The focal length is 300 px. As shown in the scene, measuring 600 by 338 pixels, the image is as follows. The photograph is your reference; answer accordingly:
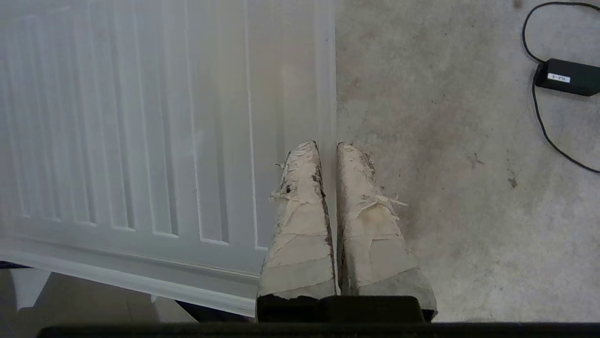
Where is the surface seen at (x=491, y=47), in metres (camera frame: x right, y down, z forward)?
(0.397, -0.252, 0.618)

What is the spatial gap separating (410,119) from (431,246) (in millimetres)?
250

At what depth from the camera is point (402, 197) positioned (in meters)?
0.585

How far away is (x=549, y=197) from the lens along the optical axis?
0.582 metres

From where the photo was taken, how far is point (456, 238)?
57.2cm

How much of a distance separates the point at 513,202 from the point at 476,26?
36.8cm

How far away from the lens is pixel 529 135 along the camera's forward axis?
0.595 meters

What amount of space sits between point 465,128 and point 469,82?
98 millimetres

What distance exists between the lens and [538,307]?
55.7 centimetres

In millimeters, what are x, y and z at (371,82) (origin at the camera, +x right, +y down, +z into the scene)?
(147, -178, 619)

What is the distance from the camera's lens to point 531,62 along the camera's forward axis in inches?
24.09

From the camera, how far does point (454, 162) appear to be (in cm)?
59.0

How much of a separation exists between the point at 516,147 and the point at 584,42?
0.267m

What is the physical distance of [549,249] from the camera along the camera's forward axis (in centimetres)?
57.0
